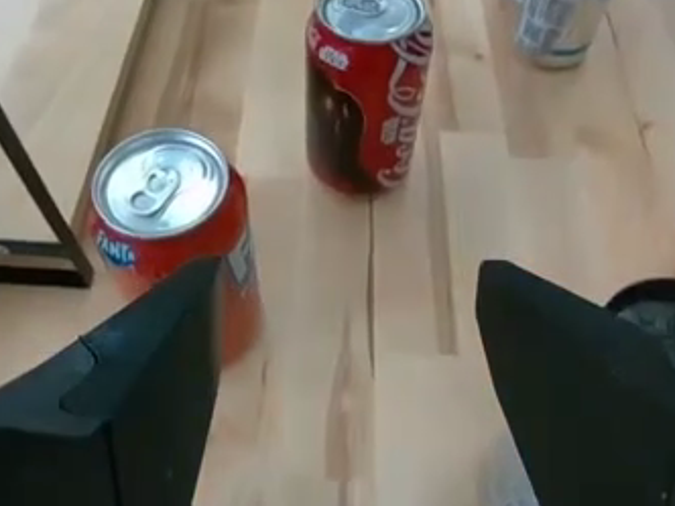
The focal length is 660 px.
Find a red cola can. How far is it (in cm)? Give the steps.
Location: (371, 21)
Endpoints: (308, 83), (423, 83)
Size in pixels = 423 - 308 = 115 px
Real size: about 5.9 cm
Distance = focal length * real size / size in pixels = 660 * 5.9 / 115 = 33.9 cm
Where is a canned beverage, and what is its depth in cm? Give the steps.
Location: (171, 208)
Endpoints: (104, 258), (252, 239)
Size in pixels = sqrt((252 - 104)^2 + (258 - 239)^2) = 149 px
Real size: about 5.9 cm
Distance = focal length * real size / size in pixels = 660 * 5.9 / 149 = 26.1 cm
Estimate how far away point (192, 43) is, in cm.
49.4
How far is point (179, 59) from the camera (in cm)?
48.3
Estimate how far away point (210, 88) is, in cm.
46.4
